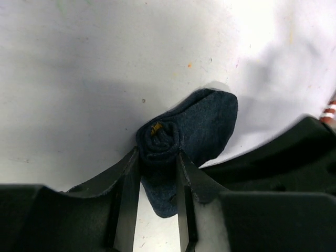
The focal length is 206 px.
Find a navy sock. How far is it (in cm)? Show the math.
Pixel: (202, 123)
Edges: (145, 188), (217, 89)
Apparent span = √((217 − 145)² + (188 − 89)²) = 122 px
Physical span ≈ 10.0 cm
Distance = focal length × physical span / apparent span = 206 × 10.0 / 122 = 16.9 cm
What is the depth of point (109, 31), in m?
0.106
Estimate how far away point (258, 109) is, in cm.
24.9
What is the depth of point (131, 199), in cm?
10.2
